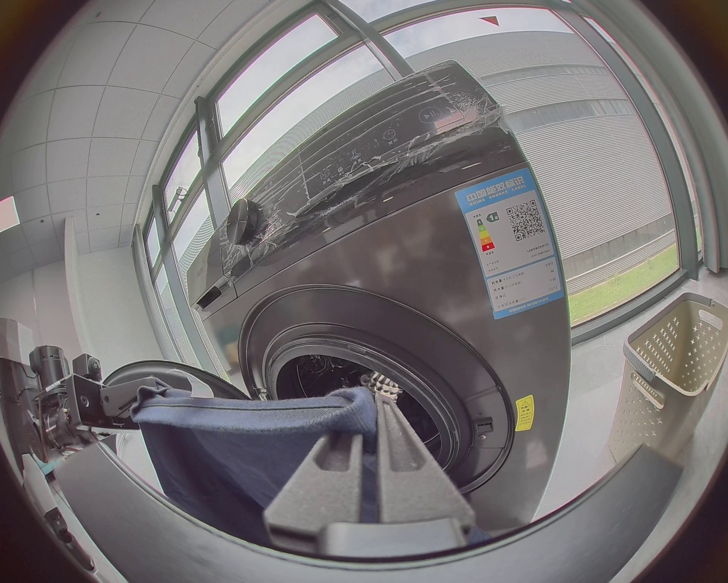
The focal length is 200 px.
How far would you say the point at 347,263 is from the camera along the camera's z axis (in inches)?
7.72

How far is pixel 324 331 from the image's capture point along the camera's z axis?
242mm

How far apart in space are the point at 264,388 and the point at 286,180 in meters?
0.370

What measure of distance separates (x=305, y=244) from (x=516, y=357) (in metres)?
0.244

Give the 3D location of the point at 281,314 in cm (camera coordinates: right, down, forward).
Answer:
(-11.6, 3.3, 26.0)

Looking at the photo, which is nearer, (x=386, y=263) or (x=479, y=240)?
(x=479, y=240)

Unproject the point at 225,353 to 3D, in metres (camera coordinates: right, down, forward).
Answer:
(-0.311, 0.141, 0.368)

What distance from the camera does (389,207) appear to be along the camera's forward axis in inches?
6.50

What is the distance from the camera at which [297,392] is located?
35.9cm

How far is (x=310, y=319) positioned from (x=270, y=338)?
0.325 feet

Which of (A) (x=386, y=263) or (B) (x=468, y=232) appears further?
(A) (x=386, y=263)

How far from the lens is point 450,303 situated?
168 millimetres

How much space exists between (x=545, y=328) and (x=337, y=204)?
0.742 feet

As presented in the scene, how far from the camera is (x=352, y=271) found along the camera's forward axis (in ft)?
0.646

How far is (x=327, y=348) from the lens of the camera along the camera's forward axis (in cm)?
23.6

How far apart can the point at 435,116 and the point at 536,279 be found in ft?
0.530

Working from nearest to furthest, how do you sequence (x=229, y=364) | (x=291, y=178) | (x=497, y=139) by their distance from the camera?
(x=497, y=139), (x=291, y=178), (x=229, y=364)

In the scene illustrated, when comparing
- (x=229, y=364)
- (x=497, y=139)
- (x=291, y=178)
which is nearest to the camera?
(x=497, y=139)

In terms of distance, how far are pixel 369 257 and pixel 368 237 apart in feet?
0.064

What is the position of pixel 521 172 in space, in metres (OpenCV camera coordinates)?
(0.127, -0.096, 0.118)

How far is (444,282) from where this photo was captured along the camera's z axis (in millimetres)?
165

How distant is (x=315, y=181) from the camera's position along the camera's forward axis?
0.601ft

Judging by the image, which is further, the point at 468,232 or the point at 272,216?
the point at 272,216
